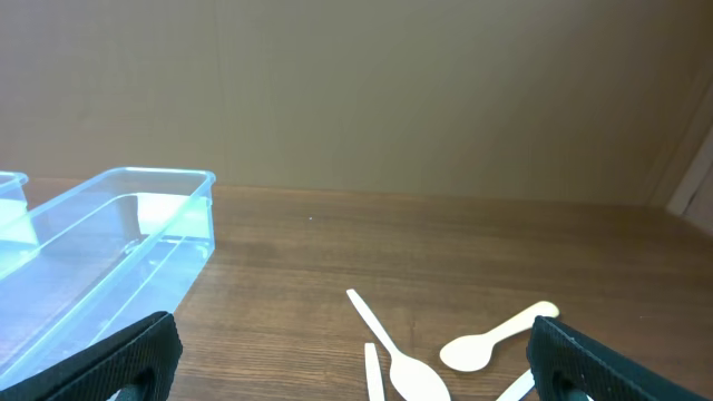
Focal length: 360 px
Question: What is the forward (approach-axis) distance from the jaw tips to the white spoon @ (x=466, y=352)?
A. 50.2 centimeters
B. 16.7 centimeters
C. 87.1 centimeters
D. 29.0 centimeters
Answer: B.

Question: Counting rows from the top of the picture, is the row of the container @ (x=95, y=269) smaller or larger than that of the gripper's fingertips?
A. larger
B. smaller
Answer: B.

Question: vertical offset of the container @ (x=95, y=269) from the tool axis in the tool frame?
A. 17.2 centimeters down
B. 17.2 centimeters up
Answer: A.

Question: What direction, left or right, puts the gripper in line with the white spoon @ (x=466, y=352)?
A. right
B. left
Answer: A.

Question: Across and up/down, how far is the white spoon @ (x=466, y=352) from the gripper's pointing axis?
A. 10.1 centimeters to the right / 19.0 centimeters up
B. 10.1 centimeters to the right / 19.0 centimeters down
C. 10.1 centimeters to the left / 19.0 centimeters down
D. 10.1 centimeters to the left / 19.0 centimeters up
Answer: B.

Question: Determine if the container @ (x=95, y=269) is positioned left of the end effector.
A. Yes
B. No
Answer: A.

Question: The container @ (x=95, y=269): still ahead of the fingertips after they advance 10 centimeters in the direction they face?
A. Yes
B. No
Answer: A.

